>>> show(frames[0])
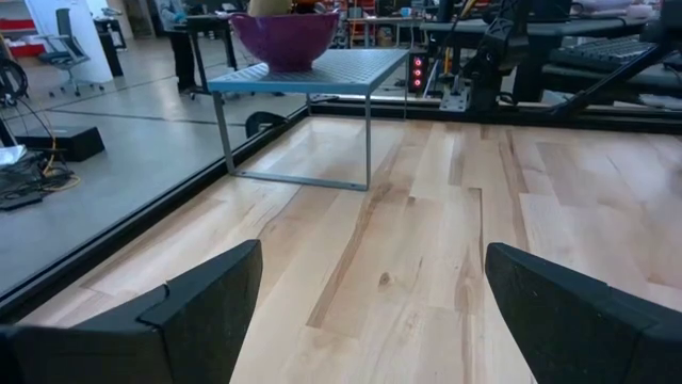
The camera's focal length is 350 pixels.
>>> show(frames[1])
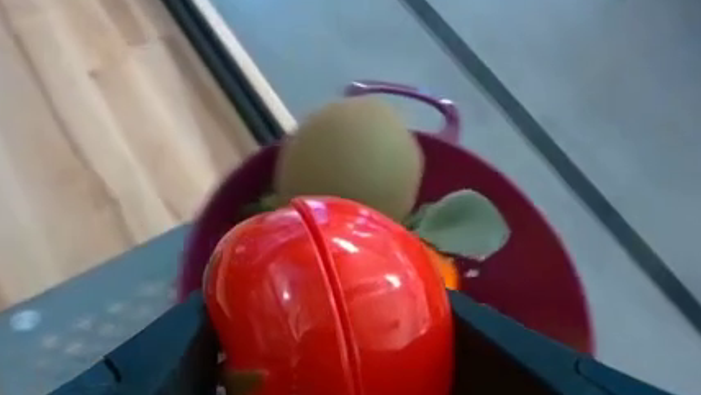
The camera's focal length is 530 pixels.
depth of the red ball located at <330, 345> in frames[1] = 3.3in
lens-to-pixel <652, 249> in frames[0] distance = 16.9in
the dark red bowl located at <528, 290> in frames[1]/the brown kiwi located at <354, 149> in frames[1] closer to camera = the brown kiwi
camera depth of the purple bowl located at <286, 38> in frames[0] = 20.7in
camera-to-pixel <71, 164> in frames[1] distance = 15.8in
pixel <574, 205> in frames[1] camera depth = 63.9in
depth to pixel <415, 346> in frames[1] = 3.5in
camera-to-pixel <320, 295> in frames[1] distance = 3.4in
